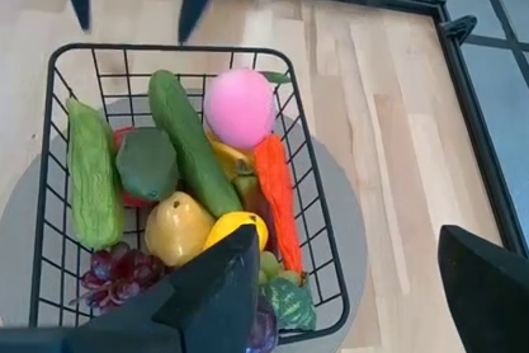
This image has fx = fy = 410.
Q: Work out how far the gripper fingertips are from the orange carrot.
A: 11.8 inches
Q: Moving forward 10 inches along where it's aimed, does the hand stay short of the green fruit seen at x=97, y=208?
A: No
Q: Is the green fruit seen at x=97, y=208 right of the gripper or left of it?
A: Left
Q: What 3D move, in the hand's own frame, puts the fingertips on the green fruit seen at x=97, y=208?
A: 7.1 inches left / 3.4 inches down / 8.2 inches forward
